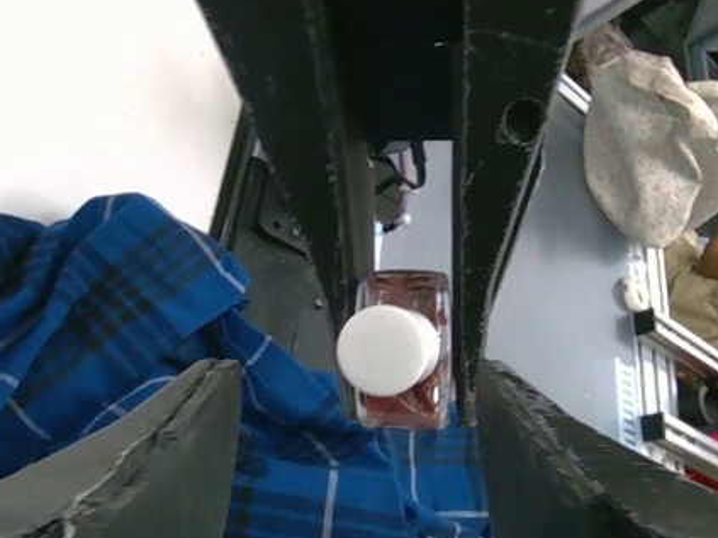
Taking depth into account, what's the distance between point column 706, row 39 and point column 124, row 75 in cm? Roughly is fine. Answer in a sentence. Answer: That's roughly 267cm.
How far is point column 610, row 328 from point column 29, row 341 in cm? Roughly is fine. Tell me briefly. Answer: 62cm or so.
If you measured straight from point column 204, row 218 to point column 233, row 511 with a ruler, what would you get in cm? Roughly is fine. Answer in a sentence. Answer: The distance is about 22cm.
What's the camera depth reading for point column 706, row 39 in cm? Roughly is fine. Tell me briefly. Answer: About 265cm from the camera.
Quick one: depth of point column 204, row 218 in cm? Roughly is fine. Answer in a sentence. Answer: The camera is 50cm from point column 204, row 218.
